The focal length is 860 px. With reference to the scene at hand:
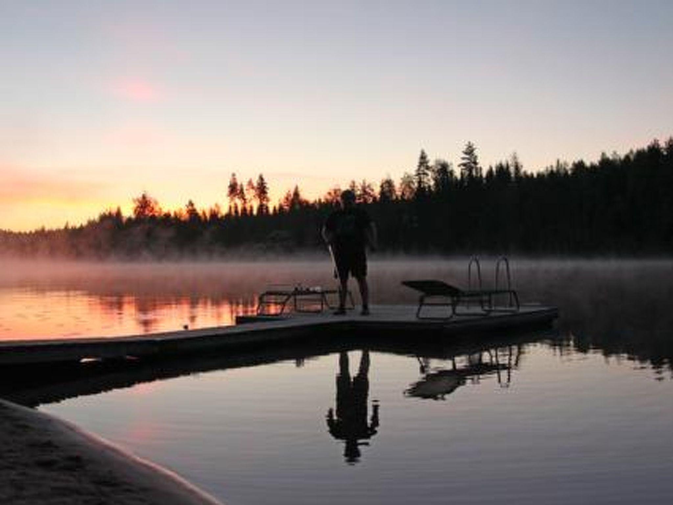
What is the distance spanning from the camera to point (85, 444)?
724 centimetres

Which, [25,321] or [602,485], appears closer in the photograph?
[602,485]

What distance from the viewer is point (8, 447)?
6.54 m

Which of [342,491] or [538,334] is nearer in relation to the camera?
[342,491]

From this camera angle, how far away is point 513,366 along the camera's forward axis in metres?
13.7

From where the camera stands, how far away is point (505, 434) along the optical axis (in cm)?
853

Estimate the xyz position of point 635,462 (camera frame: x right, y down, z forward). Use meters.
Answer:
(2.56, 1.79, 7.39)

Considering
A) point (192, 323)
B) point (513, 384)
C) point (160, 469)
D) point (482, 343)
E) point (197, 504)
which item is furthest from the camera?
point (192, 323)

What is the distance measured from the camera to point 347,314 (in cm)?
1931

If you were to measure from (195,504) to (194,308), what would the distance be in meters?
22.6

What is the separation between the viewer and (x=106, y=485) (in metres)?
5.83

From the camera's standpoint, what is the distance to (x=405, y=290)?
3869 cm

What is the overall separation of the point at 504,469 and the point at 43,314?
21.6 metres

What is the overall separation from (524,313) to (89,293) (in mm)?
27915

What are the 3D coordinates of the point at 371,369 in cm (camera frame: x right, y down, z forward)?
(54, 183, 1352)

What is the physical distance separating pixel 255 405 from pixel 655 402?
4741 mm

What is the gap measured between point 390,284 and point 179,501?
40397 millimetres

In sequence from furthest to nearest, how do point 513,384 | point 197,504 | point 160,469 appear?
point 513,384 → point 160,469 → point 197,504

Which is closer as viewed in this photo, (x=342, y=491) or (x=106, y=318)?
(x=342, y=491)

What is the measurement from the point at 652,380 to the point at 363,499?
691cm

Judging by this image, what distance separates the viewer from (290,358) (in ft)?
50.0

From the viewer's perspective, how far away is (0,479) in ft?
18.3

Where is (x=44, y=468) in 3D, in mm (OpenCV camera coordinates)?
(-2042, 1511, 6043)
